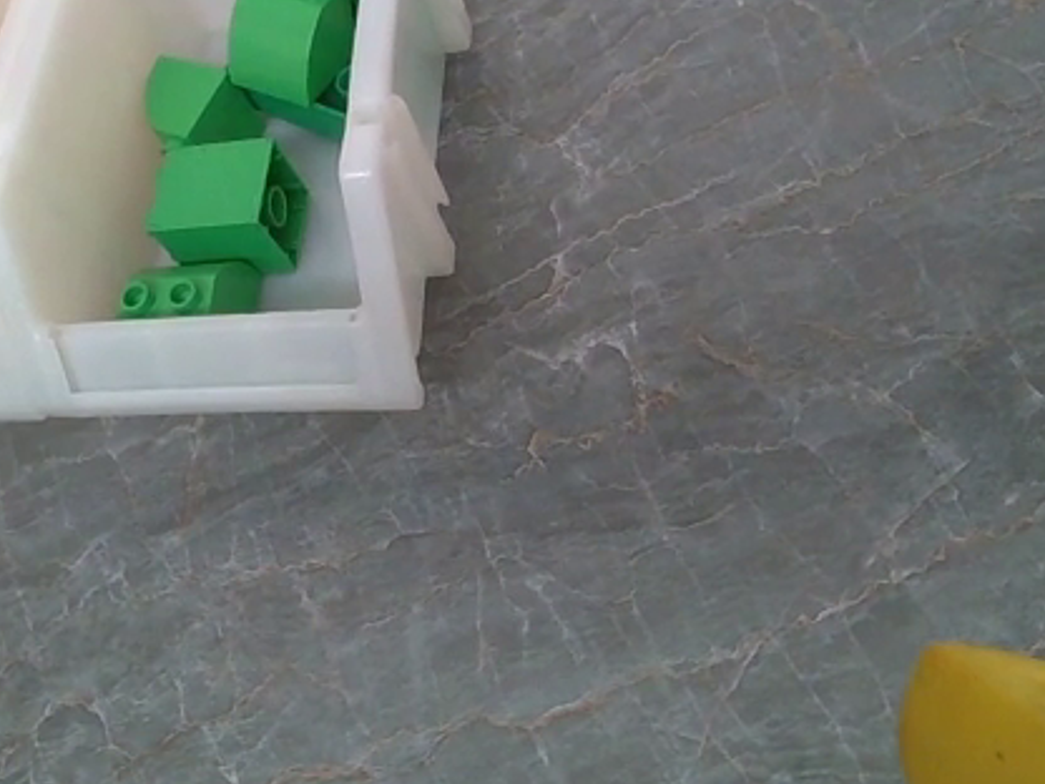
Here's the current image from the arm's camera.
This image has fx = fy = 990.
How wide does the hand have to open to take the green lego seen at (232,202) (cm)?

Approximately 4.7 centimetres.

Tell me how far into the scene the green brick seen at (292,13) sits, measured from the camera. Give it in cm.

Approximately 30.7 centimetres.

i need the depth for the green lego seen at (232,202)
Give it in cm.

Approximately 29.8 centimetres.

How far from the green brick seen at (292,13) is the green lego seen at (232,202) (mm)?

Approximately 63 millimetres.

